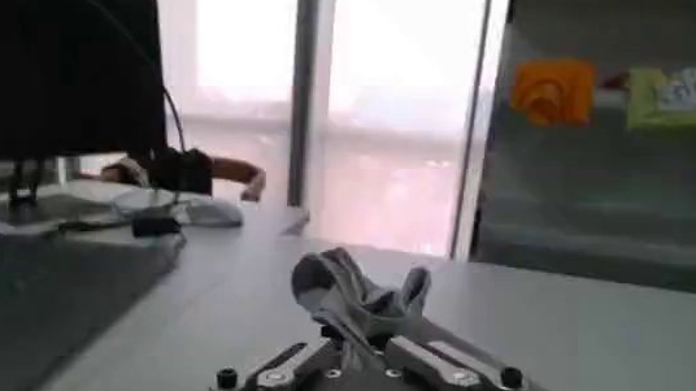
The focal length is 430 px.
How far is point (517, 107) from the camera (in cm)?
106.5
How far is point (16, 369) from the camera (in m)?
0.309
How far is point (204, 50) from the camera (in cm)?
187.7
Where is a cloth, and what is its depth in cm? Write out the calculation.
Position in the image: (555, 82)
Endpoints: (513, 92), (592, 92)
Size in the image = 592 - 513 = 79 px
Actual size ≈ 17.9 cm
Distance = focal length · actual size / size in the image = 430 · 17.9 / 79 = 97.4 cm
